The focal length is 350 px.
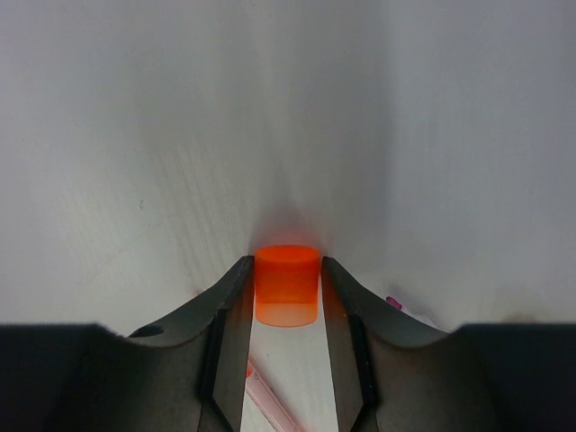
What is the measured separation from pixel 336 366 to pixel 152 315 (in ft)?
0.326

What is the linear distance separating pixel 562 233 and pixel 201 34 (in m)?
0.158

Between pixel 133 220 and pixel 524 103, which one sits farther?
pixel 133 220

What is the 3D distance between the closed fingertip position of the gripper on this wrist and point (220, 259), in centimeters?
2.9

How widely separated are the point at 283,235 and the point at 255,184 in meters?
0.024

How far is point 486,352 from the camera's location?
0.033 metres

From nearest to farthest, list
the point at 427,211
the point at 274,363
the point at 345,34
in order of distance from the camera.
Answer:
1. the point at 345,34
2. the point at 427,211
3. the point at 274,363

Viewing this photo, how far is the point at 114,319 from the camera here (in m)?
0.165

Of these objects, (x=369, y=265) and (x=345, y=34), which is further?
(x=369, y=265)

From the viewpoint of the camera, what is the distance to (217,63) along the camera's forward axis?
0.405 ft

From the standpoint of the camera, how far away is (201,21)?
4.68 inches

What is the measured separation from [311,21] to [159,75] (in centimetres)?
5.7

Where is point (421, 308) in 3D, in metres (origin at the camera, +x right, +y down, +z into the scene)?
(0.058, 0.039, 0.156)

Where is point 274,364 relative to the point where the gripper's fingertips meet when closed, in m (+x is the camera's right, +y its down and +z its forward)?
(-0.007, 0.051, 0.022)

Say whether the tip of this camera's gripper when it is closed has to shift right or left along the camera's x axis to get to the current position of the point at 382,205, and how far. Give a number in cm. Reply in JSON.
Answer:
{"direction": "right", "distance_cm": 3.8}

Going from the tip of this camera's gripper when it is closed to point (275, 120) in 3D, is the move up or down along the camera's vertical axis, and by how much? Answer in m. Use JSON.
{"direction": "up", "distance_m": 0.056}

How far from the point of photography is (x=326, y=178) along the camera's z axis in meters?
0.137

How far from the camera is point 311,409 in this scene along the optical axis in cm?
18.1

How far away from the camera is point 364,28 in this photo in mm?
118

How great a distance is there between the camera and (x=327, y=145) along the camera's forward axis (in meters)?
0.132

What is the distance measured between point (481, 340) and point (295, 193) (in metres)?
0.110

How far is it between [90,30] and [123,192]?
5.9cm

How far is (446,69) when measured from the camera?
121 mm

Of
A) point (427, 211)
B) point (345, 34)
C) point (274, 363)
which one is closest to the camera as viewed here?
point (345, 34)

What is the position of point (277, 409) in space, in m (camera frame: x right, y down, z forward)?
(-0.007, 0.096, 0.177)

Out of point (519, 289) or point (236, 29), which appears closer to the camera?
point (236, 29)

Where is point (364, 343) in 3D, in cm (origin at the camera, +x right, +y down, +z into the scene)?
(1.4, 2.4, 6.9)
